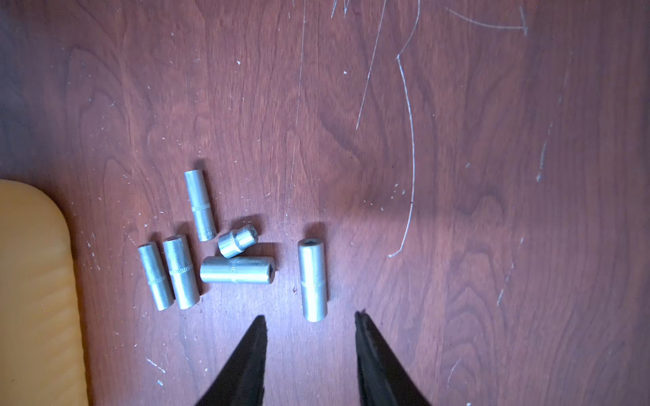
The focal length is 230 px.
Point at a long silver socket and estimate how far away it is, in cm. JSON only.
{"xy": [310, 246], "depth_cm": 13.7}
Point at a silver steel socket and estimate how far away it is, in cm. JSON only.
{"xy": [199, 199], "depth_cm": 15.0}
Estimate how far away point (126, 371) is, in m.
0.193
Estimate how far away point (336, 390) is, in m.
0.165
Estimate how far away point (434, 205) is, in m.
0.137
